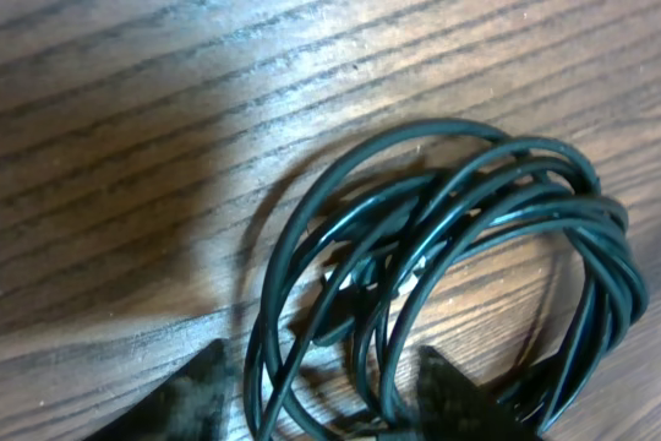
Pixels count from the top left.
Q1. Which horizontal and vertical shift centers the end effector on the coil at [602, 233]?
A1. right 8.9 cm / up 1.3 cm

Q2. Along the approach direction, how far is the coil at [602, 233] past the fingertips?
A2. 4.2 cm

